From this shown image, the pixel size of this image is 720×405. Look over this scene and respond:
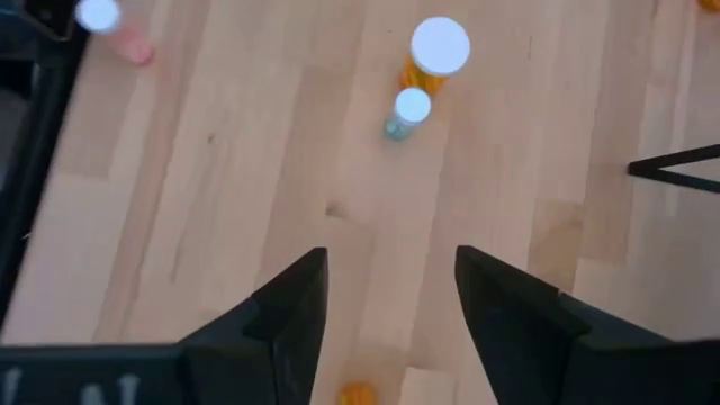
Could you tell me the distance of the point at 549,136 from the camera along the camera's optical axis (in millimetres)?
343

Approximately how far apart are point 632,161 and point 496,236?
15.7 centimetres

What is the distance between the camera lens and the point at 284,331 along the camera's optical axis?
0.061m

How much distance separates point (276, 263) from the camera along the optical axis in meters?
0.313

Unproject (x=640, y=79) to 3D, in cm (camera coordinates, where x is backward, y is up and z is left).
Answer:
(-35.7, 12.0, -27.9)

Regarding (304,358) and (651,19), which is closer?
(304,358)

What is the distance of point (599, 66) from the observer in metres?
0.354

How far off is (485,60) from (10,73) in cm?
42.3

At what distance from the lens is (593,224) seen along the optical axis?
338 millimetres

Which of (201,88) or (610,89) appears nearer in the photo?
(201,88)

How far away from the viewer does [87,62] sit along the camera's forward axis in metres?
0.318

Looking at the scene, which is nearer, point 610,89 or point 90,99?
point 90,99

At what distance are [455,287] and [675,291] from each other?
21.3cm

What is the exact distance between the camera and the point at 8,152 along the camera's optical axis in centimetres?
30.3

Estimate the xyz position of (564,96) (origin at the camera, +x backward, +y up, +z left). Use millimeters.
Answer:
(-349, 101, -197)

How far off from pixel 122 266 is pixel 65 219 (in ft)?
0.203

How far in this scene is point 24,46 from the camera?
0.998 feet
